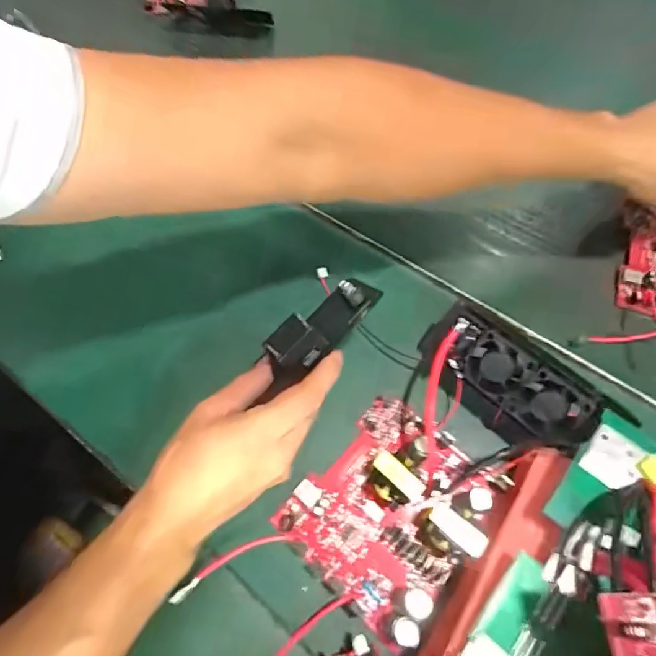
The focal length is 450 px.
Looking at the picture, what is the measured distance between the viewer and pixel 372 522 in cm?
31.0

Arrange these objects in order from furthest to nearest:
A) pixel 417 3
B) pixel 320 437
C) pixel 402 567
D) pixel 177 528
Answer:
pixel 417 3
pixel 320 437
pixel 402 567
pixel 177 528

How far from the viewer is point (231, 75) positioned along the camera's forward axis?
24.1 centimetres

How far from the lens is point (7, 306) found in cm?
41.4

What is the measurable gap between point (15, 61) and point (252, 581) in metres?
0.312

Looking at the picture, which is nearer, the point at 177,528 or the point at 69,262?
the point at 177,528

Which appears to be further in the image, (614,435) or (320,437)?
(320,437)

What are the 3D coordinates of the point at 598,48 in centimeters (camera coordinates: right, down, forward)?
(57.9, -60.0, 95.9)

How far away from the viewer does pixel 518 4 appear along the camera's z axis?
3.058ft

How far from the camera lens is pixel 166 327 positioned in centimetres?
37.1

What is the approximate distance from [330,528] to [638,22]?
1.110m

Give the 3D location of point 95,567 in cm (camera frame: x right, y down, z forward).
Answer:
(-13.1, 13.4, 24.9)

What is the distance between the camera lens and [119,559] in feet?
0.825

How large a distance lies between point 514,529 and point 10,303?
462 mm

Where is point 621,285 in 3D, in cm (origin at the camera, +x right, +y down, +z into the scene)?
(26.3, -3.8, 40.8)

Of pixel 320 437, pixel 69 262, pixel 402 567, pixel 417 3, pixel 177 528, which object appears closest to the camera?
pixel 177 528

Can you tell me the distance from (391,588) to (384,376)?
0.145 metres

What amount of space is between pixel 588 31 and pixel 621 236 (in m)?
0.778

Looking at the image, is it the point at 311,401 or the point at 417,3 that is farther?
the point at 417,3

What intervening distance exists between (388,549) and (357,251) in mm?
245

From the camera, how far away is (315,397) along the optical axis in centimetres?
28.5

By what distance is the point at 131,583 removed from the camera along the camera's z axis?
0.250m

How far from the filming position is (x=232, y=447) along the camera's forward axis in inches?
10.50
